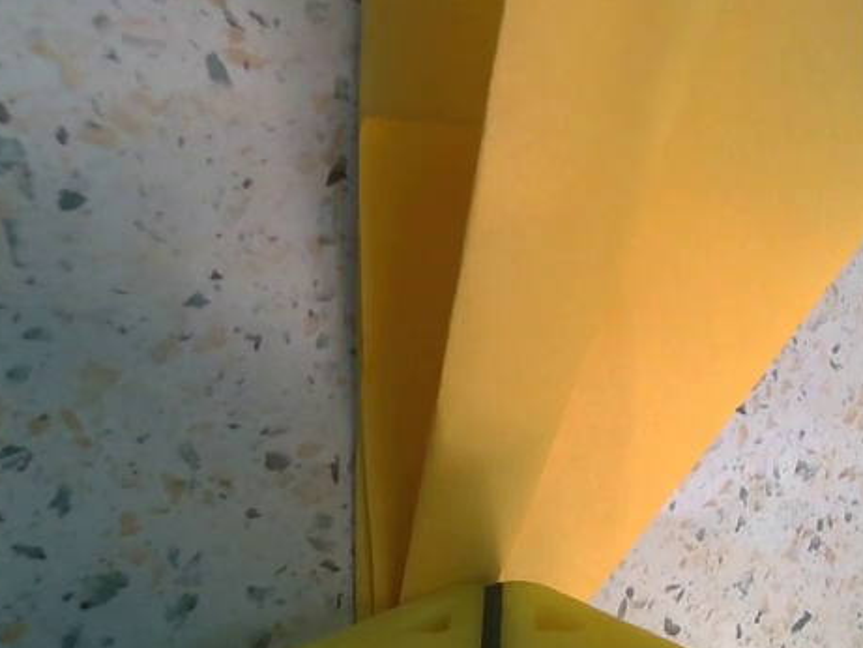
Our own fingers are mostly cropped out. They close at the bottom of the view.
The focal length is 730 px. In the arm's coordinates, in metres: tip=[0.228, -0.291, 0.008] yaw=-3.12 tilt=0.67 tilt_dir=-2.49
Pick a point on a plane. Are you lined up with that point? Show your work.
Plane: at (613, 242)
Where the gripper would land if lowered straight down: (481, 614)
Error right in the picture ≈ 0.020 m
Error up in the picture ≈ 0.049 m
Picture right, in the arm's axes = (cos(yaw), sin(yaw)) = (cos(-3.12), sin(-3.12)) = (-1.000, -0.022)
Picture up, in the arm's axes = (-sin(yaw), cos(yaw)) = (0.022, -1.000)
Move = error right × picture right + error up × picture up = 0.020 × (-1.000, -0.022) + 0.049 × (0.022, -1.000) = (-0.019, -0.049) m
Goal = tip + move = (0.228, -0.291) + (-0.019, -0.049) = (0.209, -0.340) m
Length of the move = √((-0.019)² + (-0.049)²) = 0.053 m
Lined up (within 0.02 m)? 0.053 ≥ 0.02, so no
